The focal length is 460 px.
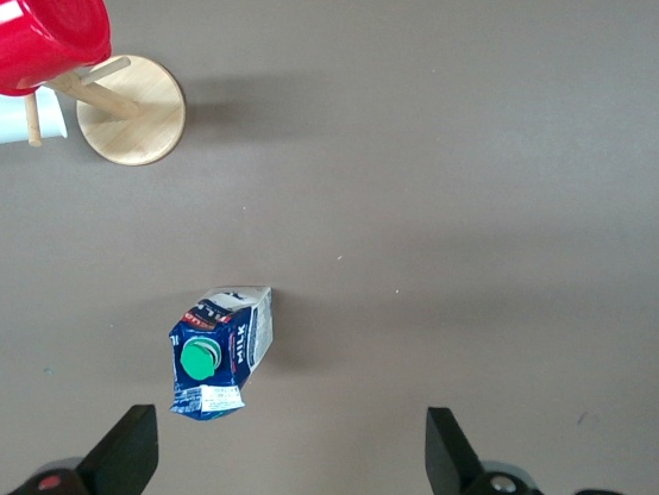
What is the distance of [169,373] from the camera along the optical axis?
586 mm

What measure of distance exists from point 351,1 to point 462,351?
44.5cm

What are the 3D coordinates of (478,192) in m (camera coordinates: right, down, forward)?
(0.182, -0.067, 0.567)

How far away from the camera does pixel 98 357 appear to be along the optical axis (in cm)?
58.2

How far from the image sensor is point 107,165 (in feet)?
1.820

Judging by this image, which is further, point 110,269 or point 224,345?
point 110,269

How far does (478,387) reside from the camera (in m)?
0.596

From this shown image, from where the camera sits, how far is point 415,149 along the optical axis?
1.839 feet

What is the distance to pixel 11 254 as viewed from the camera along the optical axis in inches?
22.21

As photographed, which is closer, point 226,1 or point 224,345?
point 224,345

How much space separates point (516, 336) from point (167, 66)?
54.3 cm

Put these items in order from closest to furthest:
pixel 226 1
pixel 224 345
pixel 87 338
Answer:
1. pixel 224 345
2. pixel 226 1
3. pixel 87 338

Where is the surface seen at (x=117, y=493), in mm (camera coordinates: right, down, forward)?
(-57, 65, 119)

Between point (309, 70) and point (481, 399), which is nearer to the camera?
point (309, 70)

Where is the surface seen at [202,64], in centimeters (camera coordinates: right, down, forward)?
(-14.9, -21.5, 54.4)

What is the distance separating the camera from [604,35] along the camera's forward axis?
0.550 meters

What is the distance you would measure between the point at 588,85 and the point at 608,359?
1.132 ft

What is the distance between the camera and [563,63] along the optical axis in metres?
0.553

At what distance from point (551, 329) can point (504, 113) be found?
27.6 centimetres

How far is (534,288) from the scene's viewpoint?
58.2cm

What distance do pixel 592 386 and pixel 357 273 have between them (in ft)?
1.129

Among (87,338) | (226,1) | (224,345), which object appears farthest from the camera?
(87,338)

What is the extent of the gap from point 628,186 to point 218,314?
0.510 m
